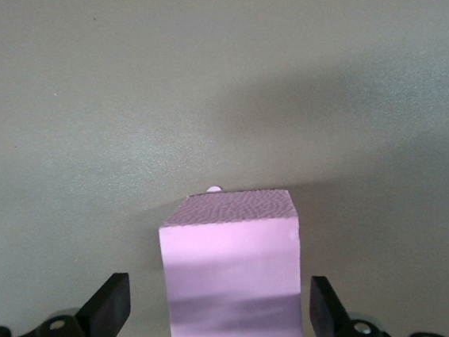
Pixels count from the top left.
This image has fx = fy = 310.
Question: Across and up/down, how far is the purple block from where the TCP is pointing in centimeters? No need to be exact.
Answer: 1 right; 3 up

